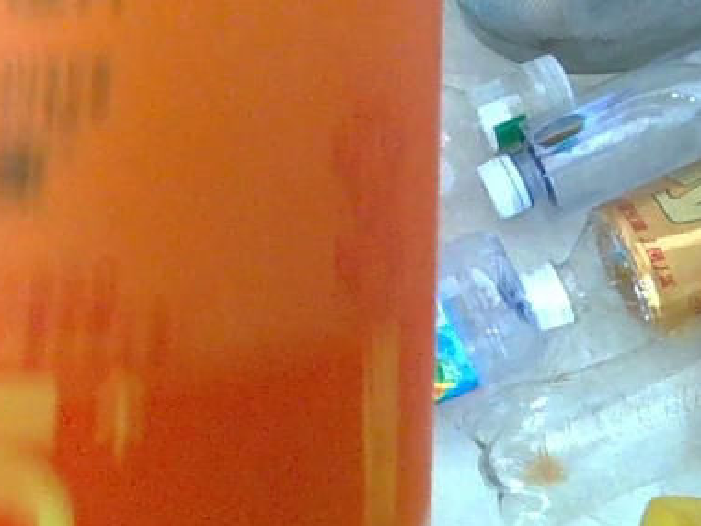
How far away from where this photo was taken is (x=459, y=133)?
0.419 meters

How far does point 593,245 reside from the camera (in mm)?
354

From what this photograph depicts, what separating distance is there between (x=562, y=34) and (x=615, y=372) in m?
0.206

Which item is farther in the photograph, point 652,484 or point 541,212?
point 541,212

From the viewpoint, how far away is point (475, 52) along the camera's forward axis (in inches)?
19.58

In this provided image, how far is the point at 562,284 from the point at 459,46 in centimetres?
22.2

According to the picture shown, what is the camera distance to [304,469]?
52 millimetres

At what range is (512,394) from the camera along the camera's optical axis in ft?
1.232

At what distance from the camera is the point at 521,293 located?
35.3 centimetres

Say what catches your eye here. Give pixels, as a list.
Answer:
- clear bottle [600, 431]

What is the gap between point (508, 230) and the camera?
0.425 m

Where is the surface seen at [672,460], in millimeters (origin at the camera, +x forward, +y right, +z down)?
(339, 142, 88)

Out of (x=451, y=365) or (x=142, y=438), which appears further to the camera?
(x=451, y=365)

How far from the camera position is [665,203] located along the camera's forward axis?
0.333 m

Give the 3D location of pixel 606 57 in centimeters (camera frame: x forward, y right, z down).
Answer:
(44.4, 14.8, -12.0)

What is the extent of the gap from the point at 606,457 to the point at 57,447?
0.337 metres

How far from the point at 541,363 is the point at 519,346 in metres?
0.033
